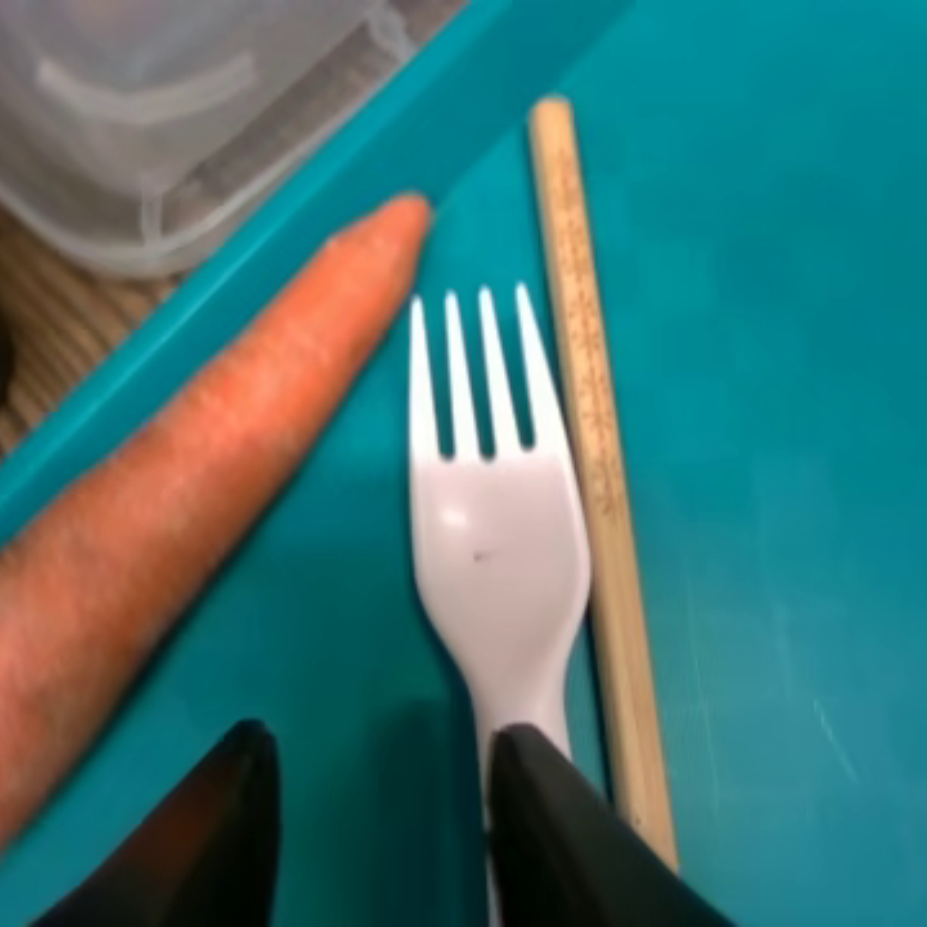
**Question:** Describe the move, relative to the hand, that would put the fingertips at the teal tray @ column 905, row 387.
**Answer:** Right 83 millimetres, up 27 millimetres, forward 54 millimetres.

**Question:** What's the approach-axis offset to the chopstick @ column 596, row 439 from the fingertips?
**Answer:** About 44 millimetres.

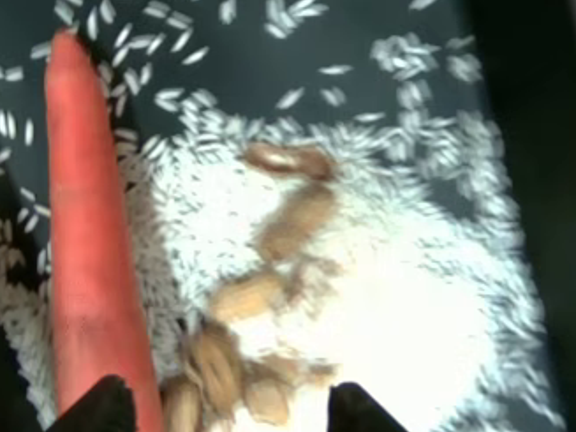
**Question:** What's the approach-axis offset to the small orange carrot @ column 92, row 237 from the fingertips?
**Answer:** About 63 millimetres.

